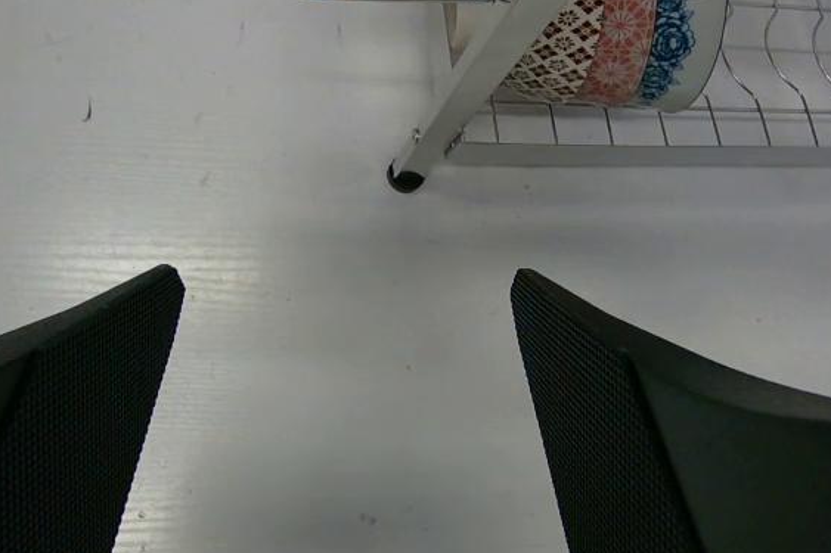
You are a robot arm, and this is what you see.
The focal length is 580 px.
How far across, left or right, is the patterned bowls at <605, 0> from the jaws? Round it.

right: 11 cm

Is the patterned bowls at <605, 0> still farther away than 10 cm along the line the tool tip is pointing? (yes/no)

yes

